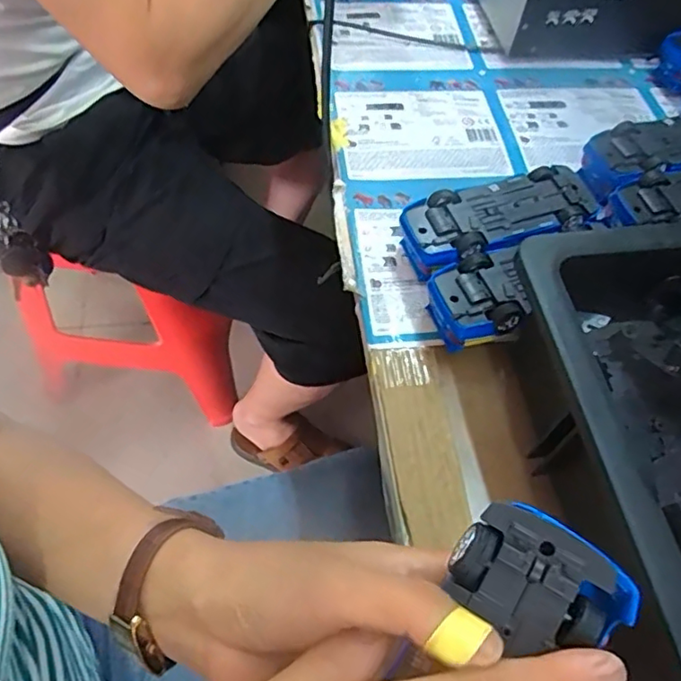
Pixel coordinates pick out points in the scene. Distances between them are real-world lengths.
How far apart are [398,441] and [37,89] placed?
20.72 inches

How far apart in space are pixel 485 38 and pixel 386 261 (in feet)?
1.003

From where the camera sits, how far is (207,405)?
40.51 inches

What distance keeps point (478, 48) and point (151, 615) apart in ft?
1.807

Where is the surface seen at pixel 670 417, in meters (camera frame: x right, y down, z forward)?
(0.156, 0.036, 0.273)

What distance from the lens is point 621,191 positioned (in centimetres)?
40.8

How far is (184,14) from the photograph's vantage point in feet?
1.466

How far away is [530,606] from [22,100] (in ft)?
2.104

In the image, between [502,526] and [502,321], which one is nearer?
[502,526]

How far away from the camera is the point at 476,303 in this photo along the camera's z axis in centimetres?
35.0

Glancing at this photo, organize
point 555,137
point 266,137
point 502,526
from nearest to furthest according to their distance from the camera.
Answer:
1. point 502,526
2. point 555,137
3. point 266,137

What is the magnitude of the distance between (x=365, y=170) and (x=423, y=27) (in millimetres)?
212

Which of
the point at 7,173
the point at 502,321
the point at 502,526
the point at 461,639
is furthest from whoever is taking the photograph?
the point at 7,173

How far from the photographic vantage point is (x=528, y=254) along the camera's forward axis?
29.8 centimetres

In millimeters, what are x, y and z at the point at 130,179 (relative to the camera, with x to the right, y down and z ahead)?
(-230, -176, 632)

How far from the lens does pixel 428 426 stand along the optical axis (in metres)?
0.345

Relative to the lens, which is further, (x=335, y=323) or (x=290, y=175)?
(x=290, y=175)

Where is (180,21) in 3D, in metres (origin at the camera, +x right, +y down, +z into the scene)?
(-0.123, -0.246, 0.447)

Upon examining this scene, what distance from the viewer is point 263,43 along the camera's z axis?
32.65 inches

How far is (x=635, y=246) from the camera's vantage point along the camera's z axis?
30.3 centimetres

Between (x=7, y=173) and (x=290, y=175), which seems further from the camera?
(x=290, y=175)

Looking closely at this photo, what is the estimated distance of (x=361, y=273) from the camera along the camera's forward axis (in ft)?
1.330

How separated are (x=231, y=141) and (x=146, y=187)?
27.4cm
